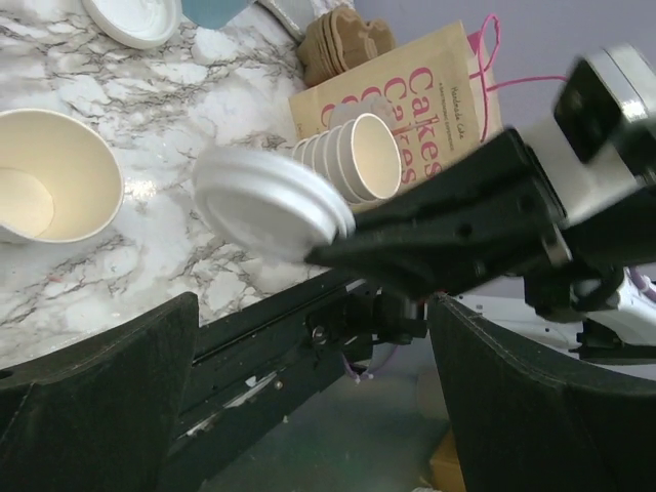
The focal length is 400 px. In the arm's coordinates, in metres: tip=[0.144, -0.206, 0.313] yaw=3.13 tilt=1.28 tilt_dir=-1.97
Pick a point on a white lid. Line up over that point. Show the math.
White lid: at (141, 25)
Going straight down, the gripper lands at: (45, 322)
Gap right in the picture ~ 0.035 m
Gap up in the picture ~ 0.297 m
Picture right, in the arm's axes = (cos(yaw), sin(yaw)) = (cos(3.13), sin(3.13)) = (-1.000, 0.012)
Picture up, in the arm's axes = (-sin(yaw), cos(yaw)) = (-0.012, -1.000)
Move = gap right * picture right + gap up * picture up = 0.035 * (-1.000, 0.012) + 0.297 * (-0.012, -1.000) = (-0.039, -0.297) m
New position = tip + move = (0.144, -0.206) + (-0.039, -0.297) = (0.105, -0.503) m
Distance to move = sqrt((-0.039)**2 + (-0.297)**2) = 0.300 m
Lined up before the move (within 0.02 m)? 0.300 >= 0.02, so no
